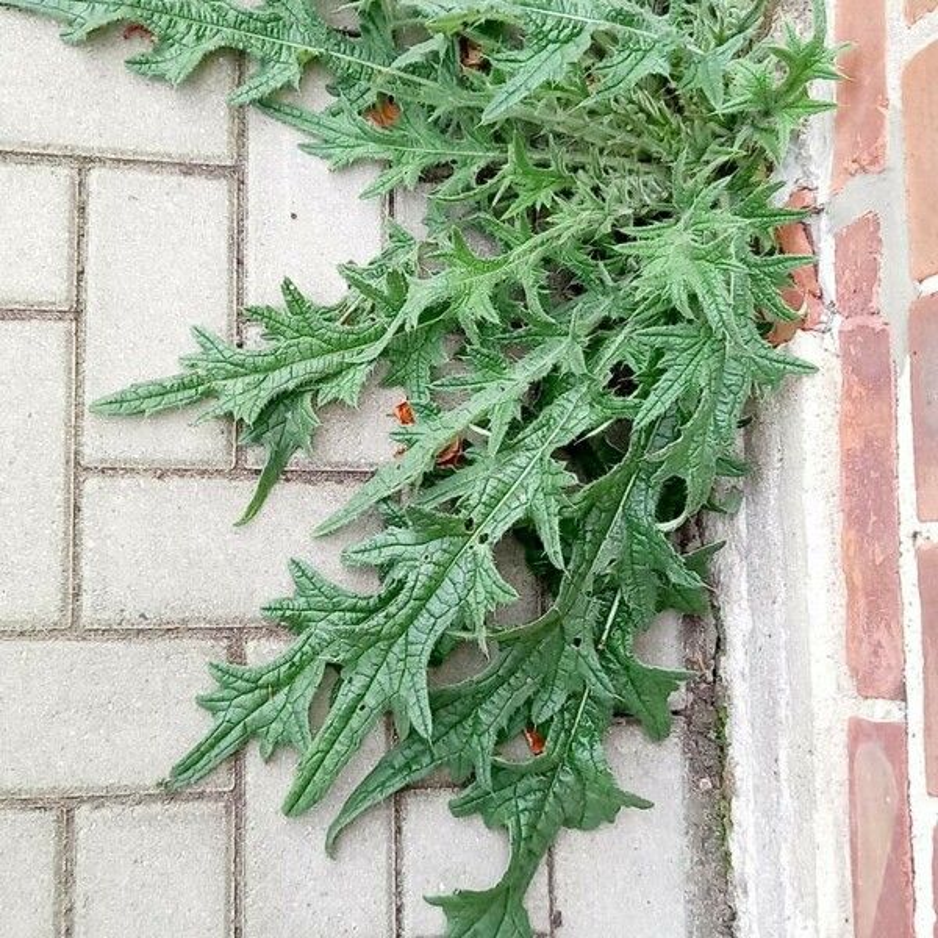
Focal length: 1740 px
Input: Give the depth of the grey paver @ <152, 307> relative to the camera.
Output: 117.7 cm
Input: What's the straight distance from the spiny leaf @ <537, 816> over to the grey paver @ <152, 307>?
Output: 42.7 cm
Input: Can you tell how far the spiny leaf @ <537, 816> is from the camera?
Output: 115.3 cm
Input: Depth to the point at <386, 33>, please.
Output: 117.8 cm
Input: From this vantage point, how far off is the point at <230, 447>?
Output: 117.6 cm
Input: Can you tell how far the point at <53, 801> is from the camera?
Output: 113.1 cm
